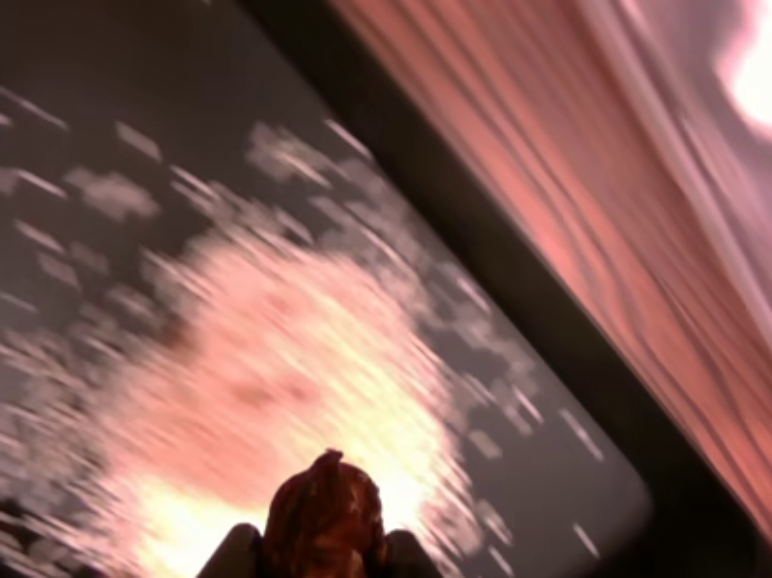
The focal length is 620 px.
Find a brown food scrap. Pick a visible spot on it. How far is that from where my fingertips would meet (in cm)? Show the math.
Where the fingertips would meet: pixel (316, 558), depth ≈ 9.5 cm
Brown food scrap: pixel (327, 548), depth ≈ 7.7 cm
Ahead = object depth - fingertip depth = 7.7 - 9.5 = -1.8 cm
Right of the fingertips ≈ 0.2 cm
Down from the fingertips ≈ -0.8 cm
Total distance = √(ahead² + right² + down²) = √((-1.8)² + 0.2² + (-0.8)²) = 2.0 cm
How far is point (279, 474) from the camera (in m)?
0.18
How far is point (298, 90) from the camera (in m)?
0.16
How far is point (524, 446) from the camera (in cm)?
19.2
